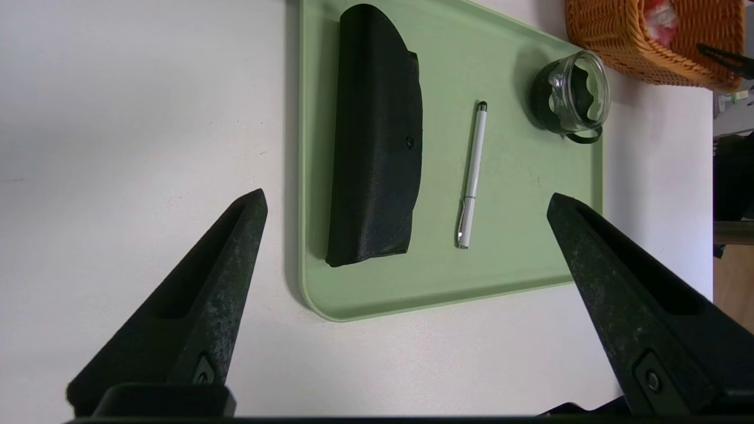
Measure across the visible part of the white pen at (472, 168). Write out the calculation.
True size ≈ 13.9 cm
Opposite edges: (462, 248), (482, 101)
Size in pixels = √((482 - 462)² + (248 - 101)²) = 148 px
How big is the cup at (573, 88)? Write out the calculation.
True size ≈ 8.3 cm
Opposite edges: (558, 133), (586, 51)
Size in pixels = √((586 - 558)² + (133 - 51)²) = 87 px
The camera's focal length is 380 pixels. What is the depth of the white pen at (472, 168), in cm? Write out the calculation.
Depth = focal length · true size / size in pixels = 380 · 13.9 / 148 = 35.7 cm
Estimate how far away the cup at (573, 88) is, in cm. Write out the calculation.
Depth = focal length · true size / size in pixels = 380 · 8.3 / 87 = 36.3 cm
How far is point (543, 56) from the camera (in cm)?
41.3
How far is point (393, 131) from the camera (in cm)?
26.1
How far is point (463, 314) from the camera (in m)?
0.348
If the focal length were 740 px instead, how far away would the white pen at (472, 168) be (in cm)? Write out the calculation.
Depth = focal length · true size / size in pixels = 740 · 13.9 / 148 = 69.5 cm
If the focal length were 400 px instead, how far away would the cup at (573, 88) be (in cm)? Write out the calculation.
Depth = focal length · true size / size in pixels = 400 · 8.3 / 87 = 38.2 cm
